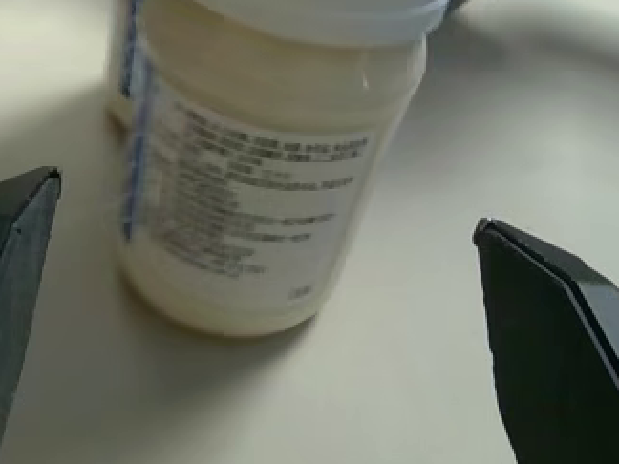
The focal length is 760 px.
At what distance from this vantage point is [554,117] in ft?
1.041

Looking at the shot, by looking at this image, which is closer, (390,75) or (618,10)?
(390,75)

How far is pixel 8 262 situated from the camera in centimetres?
8.2

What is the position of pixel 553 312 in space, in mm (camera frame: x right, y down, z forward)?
(29, 9, 95)

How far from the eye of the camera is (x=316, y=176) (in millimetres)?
157

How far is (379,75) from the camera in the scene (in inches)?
5.89

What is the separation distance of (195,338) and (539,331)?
0.112 meters

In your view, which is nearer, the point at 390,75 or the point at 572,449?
the point at 572,449

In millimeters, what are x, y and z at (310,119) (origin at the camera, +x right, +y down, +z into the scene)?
(0, -22, 147)

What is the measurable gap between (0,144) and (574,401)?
0.611 feet

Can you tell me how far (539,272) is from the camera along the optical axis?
0.098 metres

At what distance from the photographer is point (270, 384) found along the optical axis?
7.46 inches

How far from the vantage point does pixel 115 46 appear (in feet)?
0.754

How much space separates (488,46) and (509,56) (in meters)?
0.011

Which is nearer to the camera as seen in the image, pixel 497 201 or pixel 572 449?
pixel 572 449

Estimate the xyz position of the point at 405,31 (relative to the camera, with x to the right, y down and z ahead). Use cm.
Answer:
(1.8, -3.9, 14.5)

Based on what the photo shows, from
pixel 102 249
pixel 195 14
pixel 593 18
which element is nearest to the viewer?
pixel 195 14

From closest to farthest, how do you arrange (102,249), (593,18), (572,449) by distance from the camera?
(572,449)
(102,249)
(593,18)

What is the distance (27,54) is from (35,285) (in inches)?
7.21

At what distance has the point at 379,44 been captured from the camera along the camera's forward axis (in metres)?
0.143

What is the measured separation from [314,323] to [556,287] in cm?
11.6

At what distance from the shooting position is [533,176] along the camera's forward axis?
283 mm
